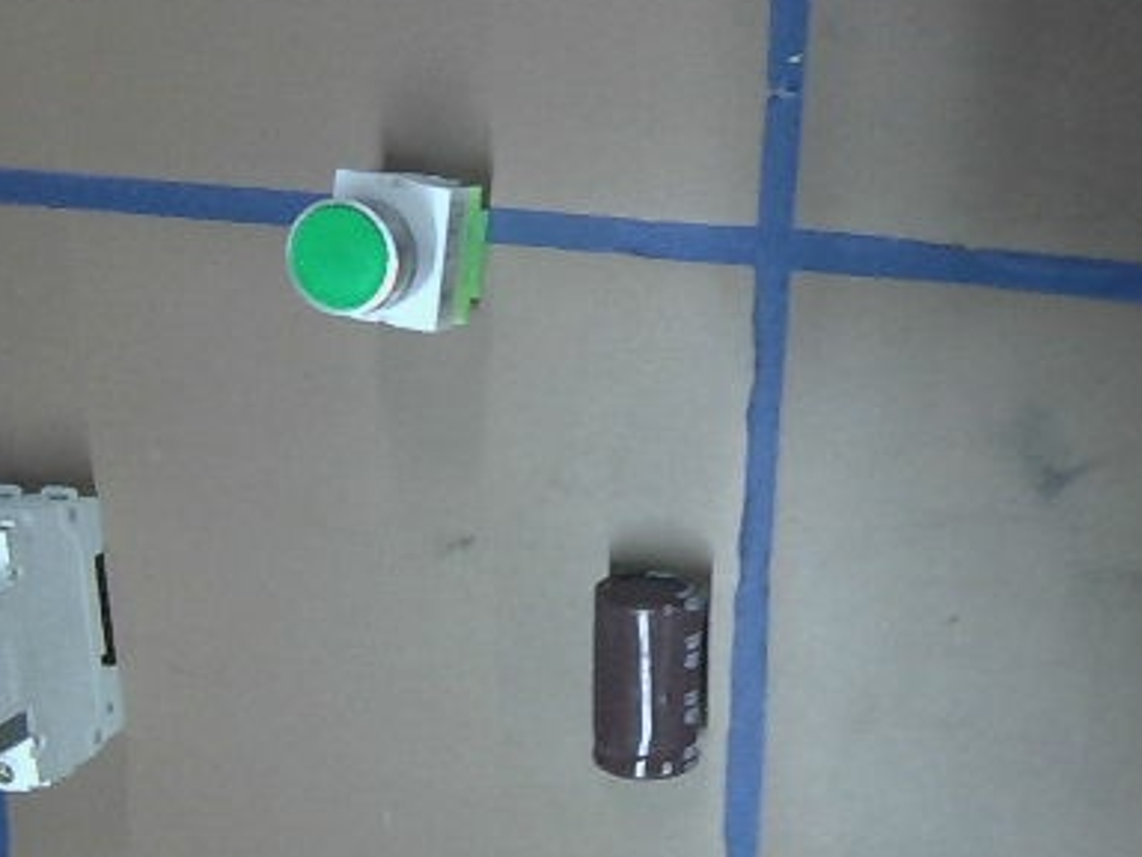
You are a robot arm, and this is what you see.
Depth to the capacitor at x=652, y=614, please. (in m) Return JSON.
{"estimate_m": 0.366}

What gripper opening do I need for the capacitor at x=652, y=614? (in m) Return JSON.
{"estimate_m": 0.029}

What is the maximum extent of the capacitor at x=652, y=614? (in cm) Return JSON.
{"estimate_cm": 5.6}

